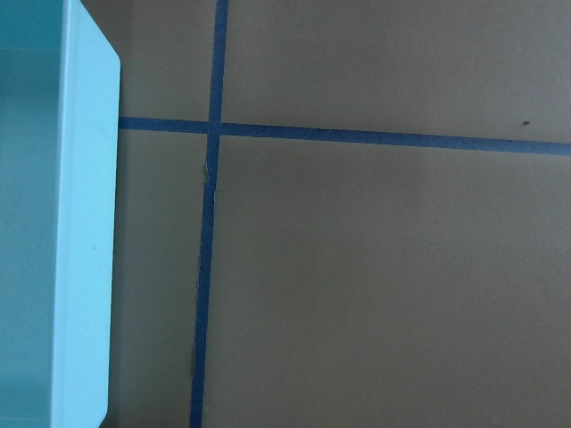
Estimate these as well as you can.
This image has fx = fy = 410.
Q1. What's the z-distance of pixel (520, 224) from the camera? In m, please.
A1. Around 0.348m.

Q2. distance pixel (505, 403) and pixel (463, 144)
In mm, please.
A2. Around 221mm.

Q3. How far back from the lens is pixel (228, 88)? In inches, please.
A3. Around 13.6in.

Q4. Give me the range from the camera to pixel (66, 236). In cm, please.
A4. Around 24.1cm.

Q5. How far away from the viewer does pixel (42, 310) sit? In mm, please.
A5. Around 335mm.

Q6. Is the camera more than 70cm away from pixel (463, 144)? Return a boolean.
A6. False

